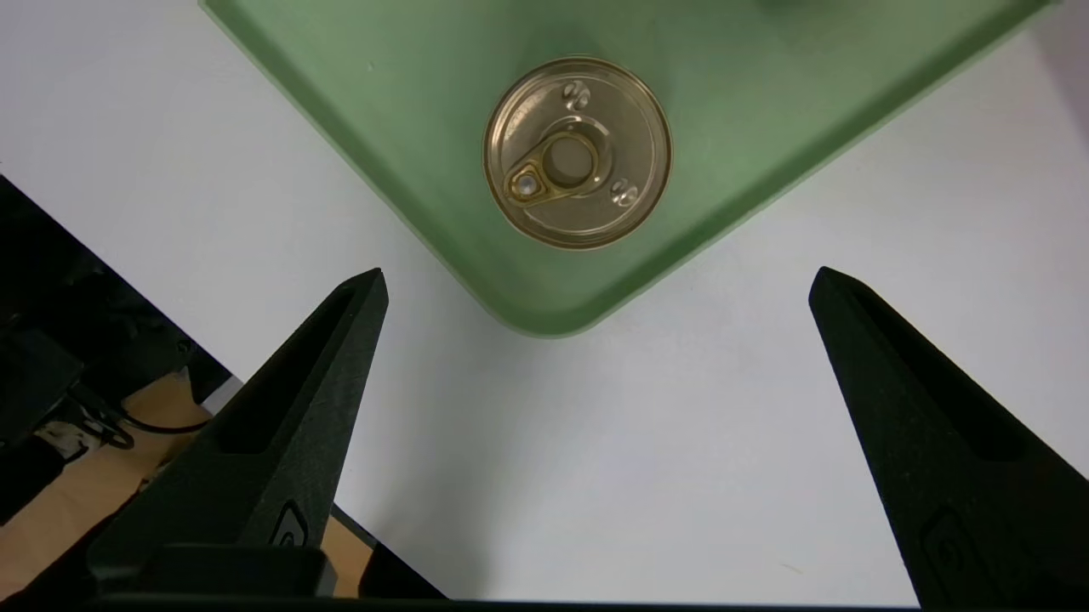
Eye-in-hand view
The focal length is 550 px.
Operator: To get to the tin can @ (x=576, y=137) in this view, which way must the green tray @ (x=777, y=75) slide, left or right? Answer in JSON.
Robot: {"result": "left"}
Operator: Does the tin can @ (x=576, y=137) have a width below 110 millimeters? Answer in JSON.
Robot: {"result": true}
